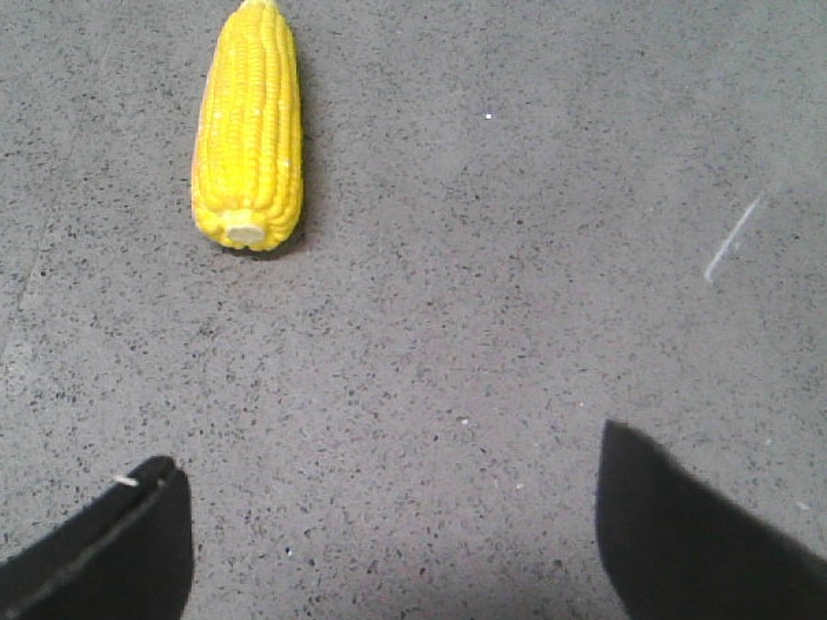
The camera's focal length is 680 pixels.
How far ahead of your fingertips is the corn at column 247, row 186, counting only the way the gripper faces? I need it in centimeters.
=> 20.4 centimeters
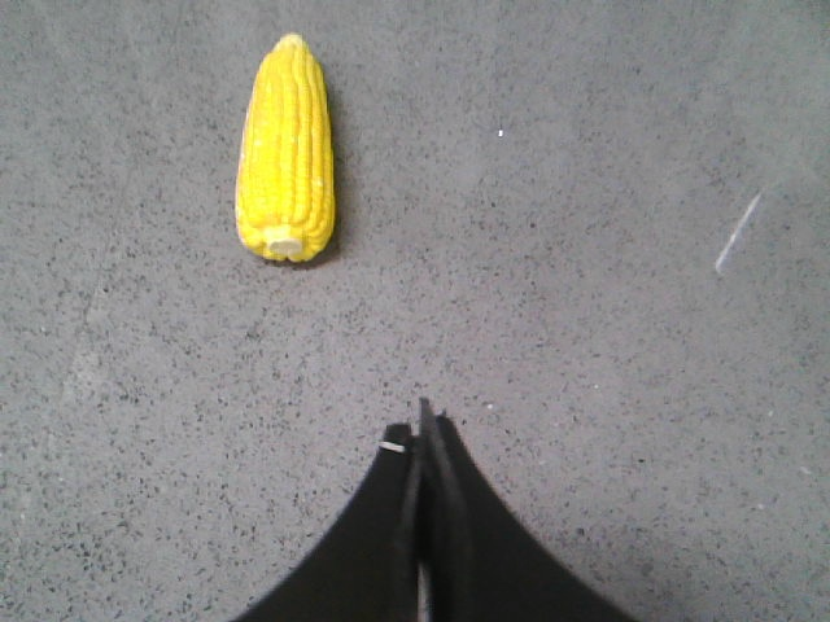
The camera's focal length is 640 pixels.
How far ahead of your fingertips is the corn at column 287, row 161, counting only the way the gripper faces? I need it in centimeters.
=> 23.7 centimeters
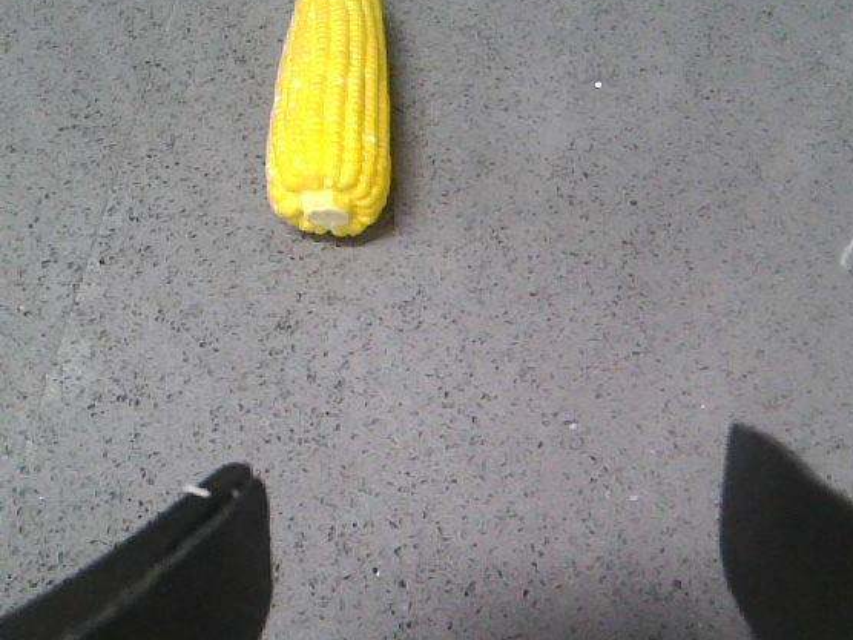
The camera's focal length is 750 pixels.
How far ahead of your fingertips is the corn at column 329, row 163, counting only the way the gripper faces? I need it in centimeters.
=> 20.2 centimeters
